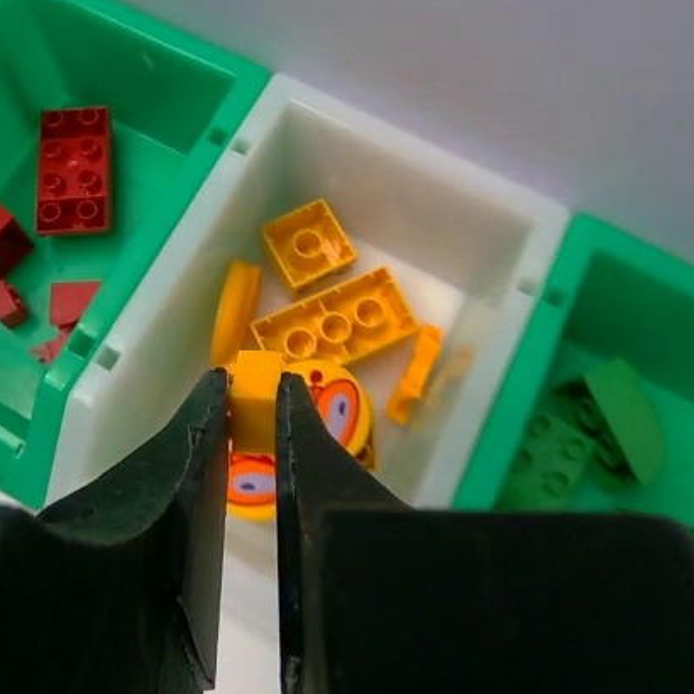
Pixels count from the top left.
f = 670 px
If the small red lego at pixel (73,136) had to be moved to sit on the centre marker, should it go left or right? Answer: Right
To set a sponge in the opposite half of the image from the part of the white container at pixel (464,237), should the robot put it in the left or right half? Answer: Left
If the items were numbered upward starting from the bottom of the picture, which of the small red lego at pixel (73,136) or the orange lego at pixel (359,317) gets the smaller number? Answer: The orange lego
To move the white container at pixel (464,237) away from the middle of the image, do I slide it right or left? Answer: Right
Would a leftward swipe starting at the small red lego at pixel (73,136), as seen by the camera, head toward the orange lego at pixel (359,317)? Answer: No
